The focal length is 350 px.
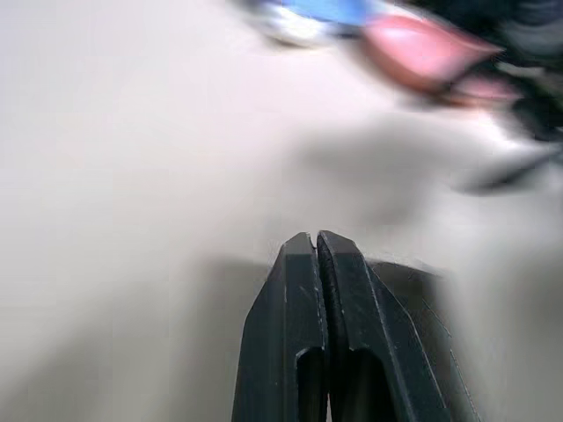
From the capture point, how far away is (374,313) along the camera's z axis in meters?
0.06

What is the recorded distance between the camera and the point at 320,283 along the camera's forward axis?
0.235ft

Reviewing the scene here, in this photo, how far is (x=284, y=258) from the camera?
7.8cm

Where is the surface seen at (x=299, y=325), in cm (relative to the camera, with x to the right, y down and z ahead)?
(0.3, 2.0, 6.1)

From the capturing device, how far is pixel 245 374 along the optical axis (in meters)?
0.06

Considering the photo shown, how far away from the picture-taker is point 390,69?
391 millimetres

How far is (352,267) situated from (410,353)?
2.0 cm

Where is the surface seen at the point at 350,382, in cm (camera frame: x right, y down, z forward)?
(1.2, 2.9, 5.9)

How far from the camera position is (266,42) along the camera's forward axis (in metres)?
0.38

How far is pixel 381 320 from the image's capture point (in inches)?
2.45

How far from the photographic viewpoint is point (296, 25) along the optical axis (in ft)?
1.25

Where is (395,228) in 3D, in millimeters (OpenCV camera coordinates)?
(79, 11, 242)

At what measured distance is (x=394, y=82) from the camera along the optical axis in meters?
0.39
